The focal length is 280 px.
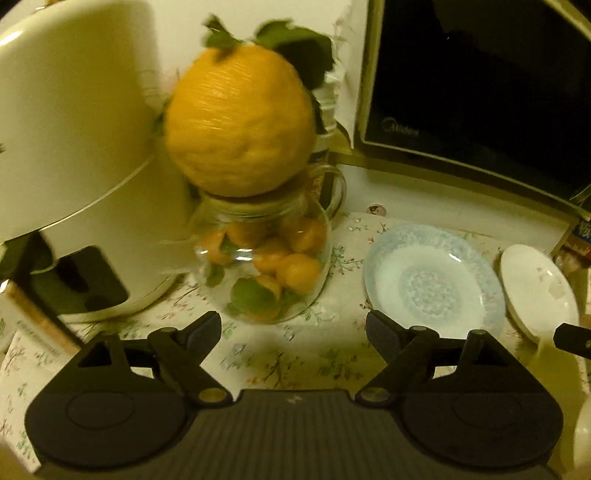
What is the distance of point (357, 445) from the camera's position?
4.3 centimetres

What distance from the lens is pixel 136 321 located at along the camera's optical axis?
24.2 centimetres

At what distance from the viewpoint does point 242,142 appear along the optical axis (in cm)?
13.3

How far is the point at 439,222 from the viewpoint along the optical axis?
1.232 feet

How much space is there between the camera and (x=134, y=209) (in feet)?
0.62

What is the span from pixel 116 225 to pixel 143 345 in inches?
5.40

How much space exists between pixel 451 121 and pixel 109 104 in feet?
1.01

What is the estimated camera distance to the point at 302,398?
58 millimetres

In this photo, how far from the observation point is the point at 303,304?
10.32 inches

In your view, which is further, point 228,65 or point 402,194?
point 402,194

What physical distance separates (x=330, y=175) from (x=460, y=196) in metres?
0.20

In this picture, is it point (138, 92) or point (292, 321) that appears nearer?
point (138, 92)

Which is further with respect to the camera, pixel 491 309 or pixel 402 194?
pixel 402 194

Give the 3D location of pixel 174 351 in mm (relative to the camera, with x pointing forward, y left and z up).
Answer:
(81, 39, -34)

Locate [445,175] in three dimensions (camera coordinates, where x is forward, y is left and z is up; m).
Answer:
(0.327, -0.210, 0.104)

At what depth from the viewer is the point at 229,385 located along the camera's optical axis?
0.696 feet

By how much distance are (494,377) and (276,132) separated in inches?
5.65
